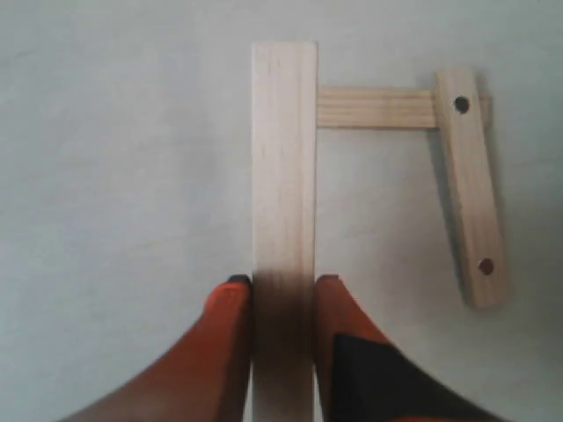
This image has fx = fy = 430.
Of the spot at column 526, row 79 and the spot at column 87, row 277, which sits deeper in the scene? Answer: The spot at column 526, row 79
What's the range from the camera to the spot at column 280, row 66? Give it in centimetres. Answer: About 10.1 centimetres
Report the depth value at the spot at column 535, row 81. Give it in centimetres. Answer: About 22.5 centimetres
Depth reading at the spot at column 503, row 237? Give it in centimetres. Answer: About 20.9 centimetres
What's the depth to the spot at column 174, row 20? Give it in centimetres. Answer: About 20.4 centimetres
